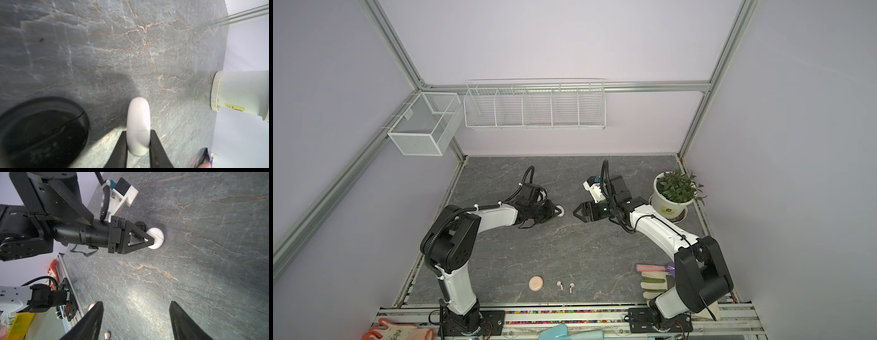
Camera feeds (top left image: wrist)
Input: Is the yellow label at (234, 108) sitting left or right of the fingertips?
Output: To bring the tool in line with the yellow label at (234, 108), nudge it right.
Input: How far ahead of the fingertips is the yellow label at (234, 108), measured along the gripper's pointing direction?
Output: The forward offset of the yellow label at (234, 108) from the gripper's fingertips along the approach axis is 20.4 centimeters.
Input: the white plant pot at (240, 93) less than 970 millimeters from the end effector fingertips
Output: yes
